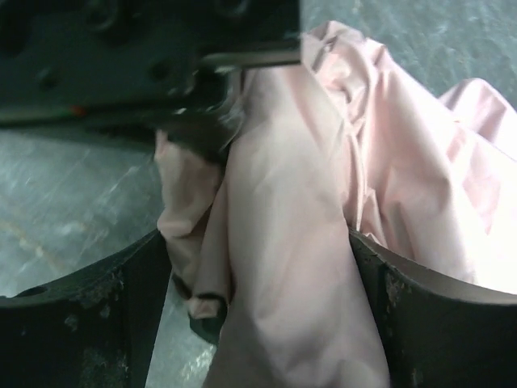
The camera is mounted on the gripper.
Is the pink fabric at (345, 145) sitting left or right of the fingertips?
right
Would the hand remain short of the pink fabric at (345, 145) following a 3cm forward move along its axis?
no
